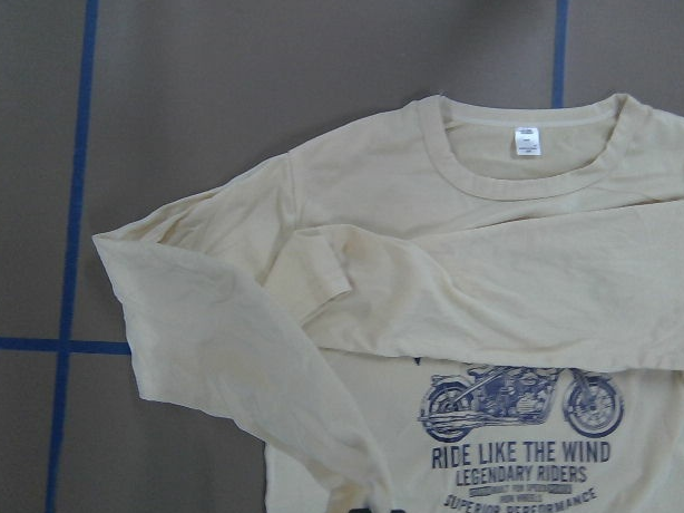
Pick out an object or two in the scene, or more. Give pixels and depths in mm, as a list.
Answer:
- T-shirt (508, 271): 442 mm

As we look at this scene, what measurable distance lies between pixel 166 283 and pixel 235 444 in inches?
7.73

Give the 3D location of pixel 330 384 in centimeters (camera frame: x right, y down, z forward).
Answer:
(-0.5, 5.2, 21.0)

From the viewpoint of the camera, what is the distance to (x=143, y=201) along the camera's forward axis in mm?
426

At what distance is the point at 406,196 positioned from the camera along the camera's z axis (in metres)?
0.44

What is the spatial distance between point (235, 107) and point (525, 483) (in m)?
0.40

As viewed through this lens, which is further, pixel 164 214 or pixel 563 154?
pixel 563 154

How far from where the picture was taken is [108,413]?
419mm

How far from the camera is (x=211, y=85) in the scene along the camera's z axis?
43.2 cm

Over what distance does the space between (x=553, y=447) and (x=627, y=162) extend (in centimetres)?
25.5

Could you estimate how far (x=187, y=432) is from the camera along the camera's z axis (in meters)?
0.42

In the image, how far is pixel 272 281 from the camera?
429 mm

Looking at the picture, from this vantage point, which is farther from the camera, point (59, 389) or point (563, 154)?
point (563, 154)

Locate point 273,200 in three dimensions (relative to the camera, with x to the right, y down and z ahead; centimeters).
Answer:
(-5.7, -4.7, 43.1)

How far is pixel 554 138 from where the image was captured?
0.45 meters

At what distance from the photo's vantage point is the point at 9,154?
42.1 centimetres

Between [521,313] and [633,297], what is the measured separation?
3.93 inches
